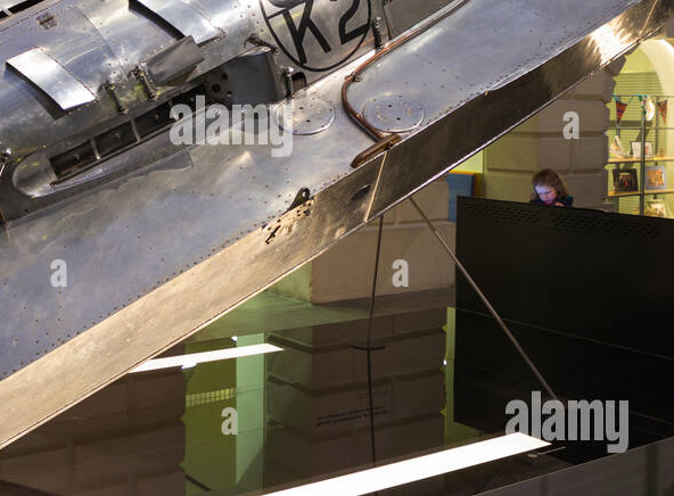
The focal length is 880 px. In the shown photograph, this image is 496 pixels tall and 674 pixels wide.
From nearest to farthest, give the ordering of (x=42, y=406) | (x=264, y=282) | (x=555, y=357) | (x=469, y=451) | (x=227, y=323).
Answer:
(x=42, y=406) → (x=264, y=282) → (x=469, y=451) → (x=555, y=357) → (x=227, y=323)

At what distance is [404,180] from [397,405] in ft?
5.33

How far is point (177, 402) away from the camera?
15.7 ft

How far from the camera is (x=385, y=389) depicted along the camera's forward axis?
5.15 meters

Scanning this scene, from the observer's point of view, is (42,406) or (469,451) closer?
(42,406)

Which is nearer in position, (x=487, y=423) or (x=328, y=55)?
(x=328, y=55)

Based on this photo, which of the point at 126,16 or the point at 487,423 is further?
the point at 487,423

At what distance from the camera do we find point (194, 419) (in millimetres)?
4525

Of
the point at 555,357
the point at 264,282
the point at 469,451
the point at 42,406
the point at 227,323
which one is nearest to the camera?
the point at 42,406

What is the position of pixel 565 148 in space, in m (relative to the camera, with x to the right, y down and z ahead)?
(2.78, -1.25, 11.23)

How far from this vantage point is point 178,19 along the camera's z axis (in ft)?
10.7

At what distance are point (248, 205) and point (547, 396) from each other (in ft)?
8.20

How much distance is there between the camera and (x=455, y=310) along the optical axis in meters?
6.95

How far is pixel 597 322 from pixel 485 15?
9.35 feet

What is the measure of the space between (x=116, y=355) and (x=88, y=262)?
0.34m

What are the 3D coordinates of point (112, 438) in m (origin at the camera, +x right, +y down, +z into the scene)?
(-1.10, 0.92, 4.25)

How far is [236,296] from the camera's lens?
3336 millimetres

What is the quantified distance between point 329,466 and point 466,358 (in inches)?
81.3

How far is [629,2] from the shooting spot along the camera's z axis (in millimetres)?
4183

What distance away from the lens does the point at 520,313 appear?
6.65 m

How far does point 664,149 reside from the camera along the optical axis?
42.9 ft

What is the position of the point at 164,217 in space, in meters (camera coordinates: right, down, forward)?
(-0.62, -0.11, 3.12)

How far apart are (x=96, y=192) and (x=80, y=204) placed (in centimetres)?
7
